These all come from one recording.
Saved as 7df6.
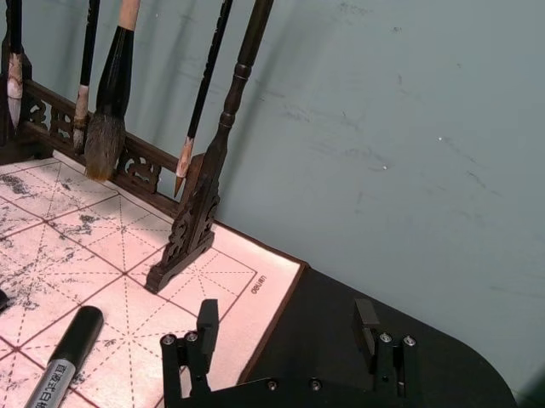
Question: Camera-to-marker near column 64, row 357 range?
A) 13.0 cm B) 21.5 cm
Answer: B

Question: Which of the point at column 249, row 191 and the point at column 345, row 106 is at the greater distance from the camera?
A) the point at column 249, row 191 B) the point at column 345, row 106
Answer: A

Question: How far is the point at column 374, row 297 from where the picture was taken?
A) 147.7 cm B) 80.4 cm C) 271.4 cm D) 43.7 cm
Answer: D

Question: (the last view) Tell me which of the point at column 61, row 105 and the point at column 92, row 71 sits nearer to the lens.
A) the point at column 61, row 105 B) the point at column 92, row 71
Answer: A

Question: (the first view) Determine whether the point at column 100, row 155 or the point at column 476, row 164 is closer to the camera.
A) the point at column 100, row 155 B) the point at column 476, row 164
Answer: A

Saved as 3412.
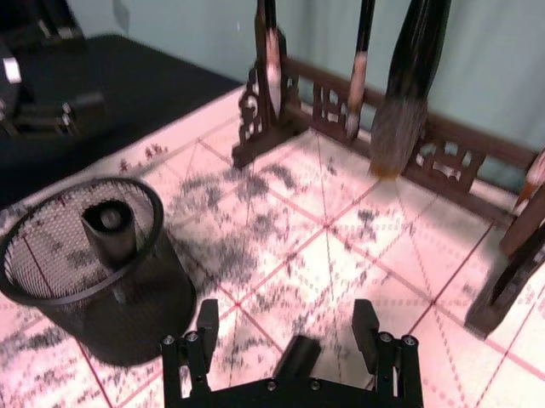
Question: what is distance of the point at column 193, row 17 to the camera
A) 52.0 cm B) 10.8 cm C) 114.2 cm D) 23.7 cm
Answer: A

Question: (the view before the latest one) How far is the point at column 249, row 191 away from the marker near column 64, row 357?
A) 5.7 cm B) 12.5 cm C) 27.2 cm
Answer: C

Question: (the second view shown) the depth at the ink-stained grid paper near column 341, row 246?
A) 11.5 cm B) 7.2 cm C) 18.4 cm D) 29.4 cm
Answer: D

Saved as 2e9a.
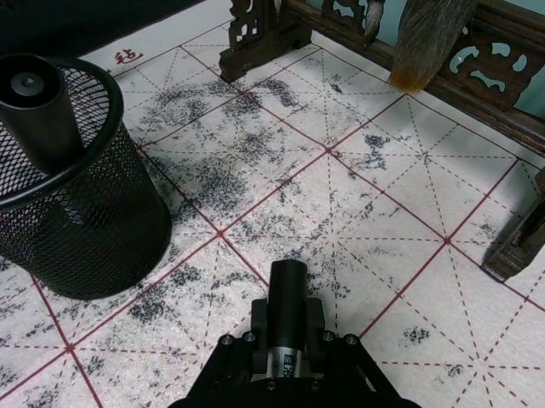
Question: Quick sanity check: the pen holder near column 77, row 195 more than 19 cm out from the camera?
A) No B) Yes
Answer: A

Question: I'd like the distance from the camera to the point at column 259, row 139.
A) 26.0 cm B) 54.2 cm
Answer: A

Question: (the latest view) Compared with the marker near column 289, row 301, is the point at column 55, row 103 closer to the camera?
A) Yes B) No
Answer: A

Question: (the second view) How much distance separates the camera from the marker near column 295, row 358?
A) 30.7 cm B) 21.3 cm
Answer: B

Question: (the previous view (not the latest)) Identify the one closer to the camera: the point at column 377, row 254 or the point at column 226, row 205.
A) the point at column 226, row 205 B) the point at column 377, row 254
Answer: B

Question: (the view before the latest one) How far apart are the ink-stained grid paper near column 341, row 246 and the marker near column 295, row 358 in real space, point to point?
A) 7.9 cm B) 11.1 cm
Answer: B

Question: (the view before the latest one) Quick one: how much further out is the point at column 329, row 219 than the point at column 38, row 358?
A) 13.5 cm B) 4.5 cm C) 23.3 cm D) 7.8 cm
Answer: D

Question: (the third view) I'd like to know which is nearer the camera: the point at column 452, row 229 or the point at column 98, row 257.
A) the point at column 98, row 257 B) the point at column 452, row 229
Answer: A

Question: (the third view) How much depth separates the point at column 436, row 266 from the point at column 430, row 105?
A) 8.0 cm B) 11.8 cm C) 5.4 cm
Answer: A

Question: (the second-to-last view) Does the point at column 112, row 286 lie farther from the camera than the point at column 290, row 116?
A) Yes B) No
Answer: B

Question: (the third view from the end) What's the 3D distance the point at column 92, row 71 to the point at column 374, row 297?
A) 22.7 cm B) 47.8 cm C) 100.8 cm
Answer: B

